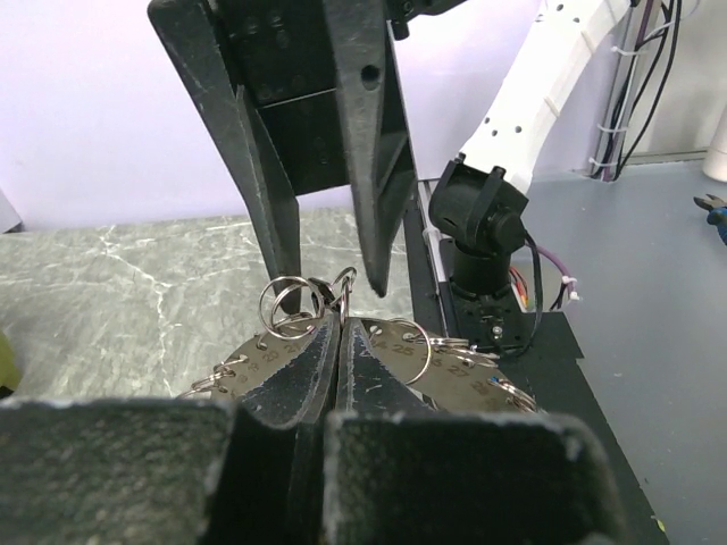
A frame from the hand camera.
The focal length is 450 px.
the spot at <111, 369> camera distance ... 0.479 m.
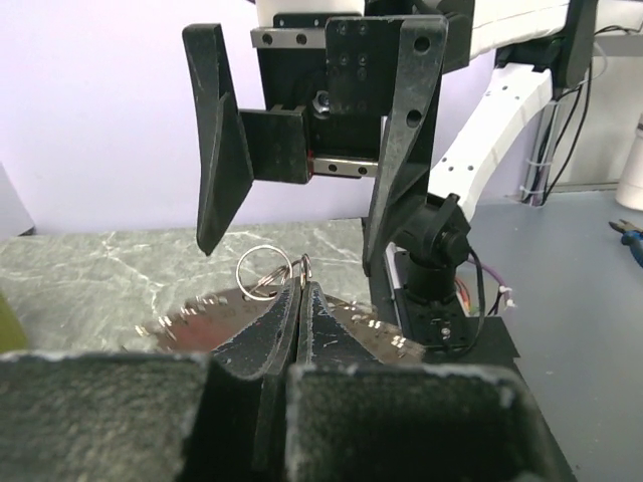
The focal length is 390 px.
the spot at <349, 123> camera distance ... 0.241 m.
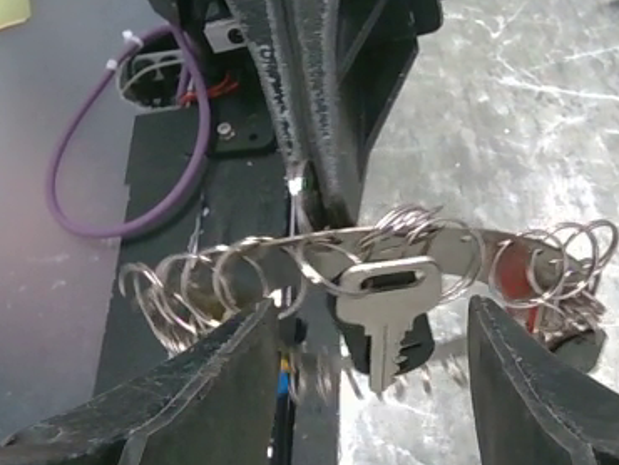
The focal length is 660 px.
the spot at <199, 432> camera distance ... 0.092 m.
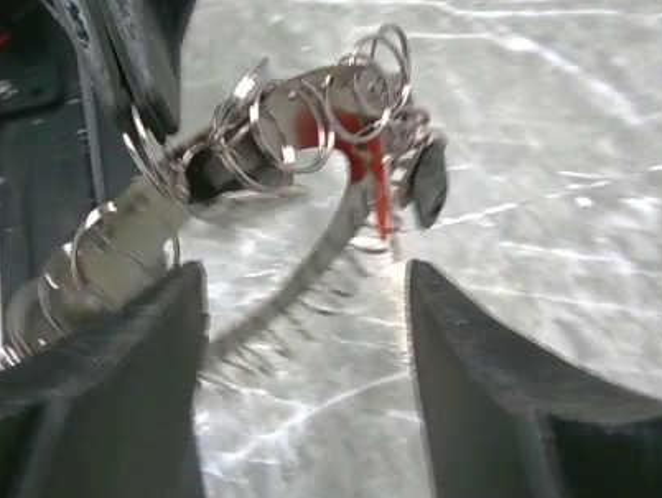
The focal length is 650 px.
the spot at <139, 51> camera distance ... 0.122 m.
